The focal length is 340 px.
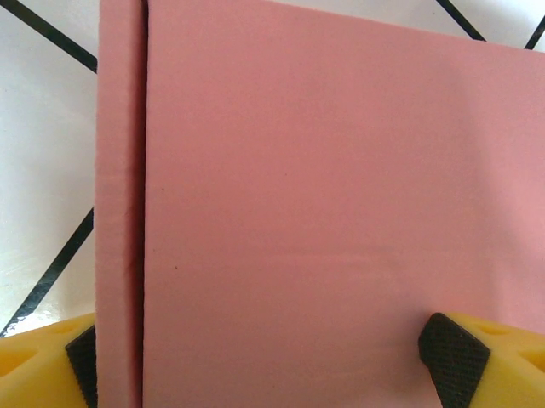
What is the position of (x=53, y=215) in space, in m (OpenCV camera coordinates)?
(-0.066, 0.003, 0.101)

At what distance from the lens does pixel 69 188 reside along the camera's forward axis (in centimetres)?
10.2

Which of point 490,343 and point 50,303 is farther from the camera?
point 50,303

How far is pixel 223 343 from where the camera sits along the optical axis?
8.0 centimetres

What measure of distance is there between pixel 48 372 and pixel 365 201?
0.271 feet

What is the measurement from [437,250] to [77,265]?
10.8 centimetres

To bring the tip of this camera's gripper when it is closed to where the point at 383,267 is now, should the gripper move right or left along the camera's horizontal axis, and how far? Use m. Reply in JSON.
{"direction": "right", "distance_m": 0.030}

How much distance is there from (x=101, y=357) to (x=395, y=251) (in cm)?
7.7

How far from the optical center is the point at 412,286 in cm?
9.6

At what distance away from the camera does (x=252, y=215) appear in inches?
3.29

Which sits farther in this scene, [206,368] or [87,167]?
[87,167]

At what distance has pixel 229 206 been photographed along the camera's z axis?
81 mm

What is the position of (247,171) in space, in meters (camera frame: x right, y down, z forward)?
(-0.006, -0.009, 0.083)

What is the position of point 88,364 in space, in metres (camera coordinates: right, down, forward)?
(-0.042, 0.036, 0.077)

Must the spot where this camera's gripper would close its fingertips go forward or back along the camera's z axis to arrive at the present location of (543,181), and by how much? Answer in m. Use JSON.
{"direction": "forward", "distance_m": 0.018}

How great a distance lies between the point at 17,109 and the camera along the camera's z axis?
97mm

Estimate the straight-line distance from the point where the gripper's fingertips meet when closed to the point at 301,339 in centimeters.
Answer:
0.9

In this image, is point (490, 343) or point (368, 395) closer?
point (490, 343)

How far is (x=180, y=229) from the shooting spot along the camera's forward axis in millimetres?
77

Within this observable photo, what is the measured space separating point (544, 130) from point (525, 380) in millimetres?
91

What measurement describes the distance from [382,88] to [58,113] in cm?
9.6

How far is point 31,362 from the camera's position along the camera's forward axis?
0.214 ft

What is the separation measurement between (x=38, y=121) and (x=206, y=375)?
8.6 centimetres

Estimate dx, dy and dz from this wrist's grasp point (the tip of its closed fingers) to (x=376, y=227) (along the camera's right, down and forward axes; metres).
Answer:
(0.028, -0.028, 0.001)

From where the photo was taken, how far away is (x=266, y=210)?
85 mm
